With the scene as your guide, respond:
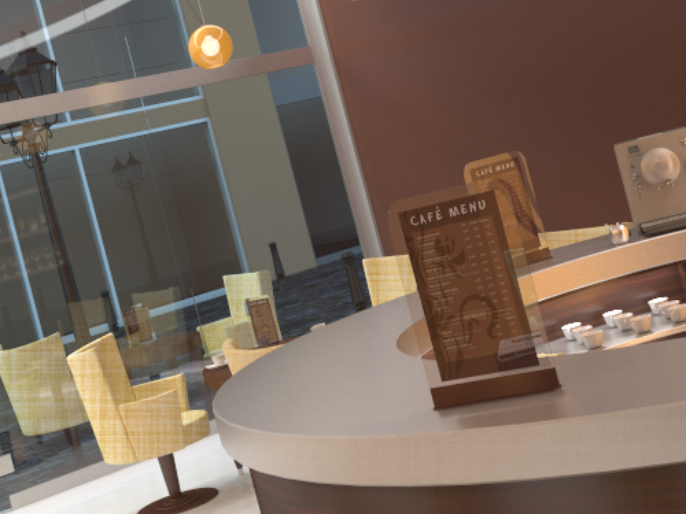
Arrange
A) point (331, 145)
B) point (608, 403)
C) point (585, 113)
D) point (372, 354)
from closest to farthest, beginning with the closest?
point (608, 403)
point (372, 354)
point (585, 113)
point (331, 145)

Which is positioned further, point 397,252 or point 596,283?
point 596,283

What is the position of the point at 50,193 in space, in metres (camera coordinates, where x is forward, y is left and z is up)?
(8.38, 2.02, 0.44)

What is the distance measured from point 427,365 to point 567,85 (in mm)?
5391

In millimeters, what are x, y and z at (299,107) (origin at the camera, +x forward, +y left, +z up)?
(9523, 340, 1178)

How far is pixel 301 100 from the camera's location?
953cm

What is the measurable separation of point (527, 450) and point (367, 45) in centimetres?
737

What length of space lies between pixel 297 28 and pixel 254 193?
141 centimetres

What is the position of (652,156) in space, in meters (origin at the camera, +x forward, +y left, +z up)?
(4.31, -1.10, 0.36)

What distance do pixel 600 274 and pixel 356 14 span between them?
213 inches

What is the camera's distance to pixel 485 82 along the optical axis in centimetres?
820

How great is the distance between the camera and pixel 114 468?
8.47 metres

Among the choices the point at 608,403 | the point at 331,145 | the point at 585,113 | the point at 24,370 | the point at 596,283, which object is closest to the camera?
the point at 608,403

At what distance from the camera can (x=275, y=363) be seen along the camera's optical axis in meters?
3.60

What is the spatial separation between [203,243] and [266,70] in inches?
57.9

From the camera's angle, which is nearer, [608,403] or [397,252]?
[608,403]

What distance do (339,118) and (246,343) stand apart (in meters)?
1.97

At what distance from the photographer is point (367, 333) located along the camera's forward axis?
3732 mm

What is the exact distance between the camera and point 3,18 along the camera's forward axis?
27.2ft

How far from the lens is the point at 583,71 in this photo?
24.0 ft

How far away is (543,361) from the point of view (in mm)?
2309

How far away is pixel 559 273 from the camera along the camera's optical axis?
4.20m

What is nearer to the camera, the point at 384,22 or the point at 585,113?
the point at 585,113
